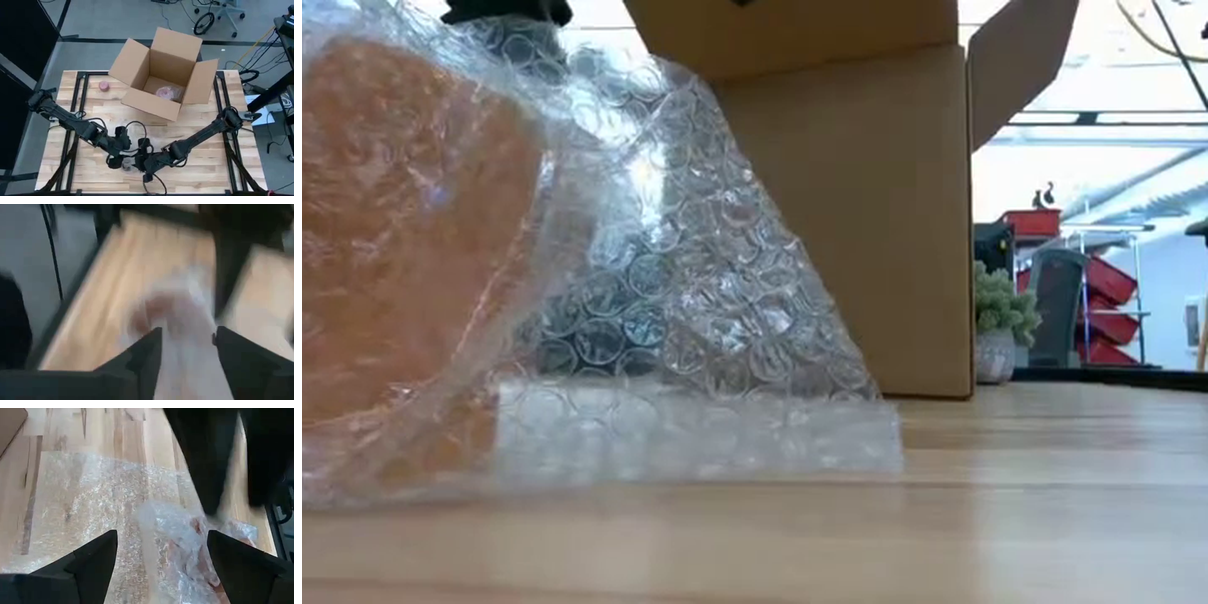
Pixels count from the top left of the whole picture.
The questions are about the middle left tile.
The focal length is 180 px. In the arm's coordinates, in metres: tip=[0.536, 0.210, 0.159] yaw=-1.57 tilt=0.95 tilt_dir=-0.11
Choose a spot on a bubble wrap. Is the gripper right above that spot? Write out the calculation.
Bubble wrap: at (184, 317)
Going straight down, the gripper lands at: (159, 379)
Gap right in the picture ≈ 0.037 m
Gap up in the picture ≈ 0.094 m
Picture right, in the arm's axes = (cos(yaw), sin(yaw)) = (cos(-1.57), sin(-1.57)) = (0.001, -1.000)
Picture up, in the arm's axes = (-sin(yaw), cos(yaw)) = (1.000, 0.001)
Move = gap right × picture right + gap up × picture up = 0.037 × (0.001, -1.000) + 0.094 × (1.000, 0.001) = (0.094, -0.037) m
Target = tip + move = (0.536, 0.210) + (0.094, -0.037) = (0.630, 0.173) m
Length of the move = √(0.094² + (-0.037)²) = 0.101 m
Lined up (within 0.02 m)? 0.101 ≥ 0.02, so no
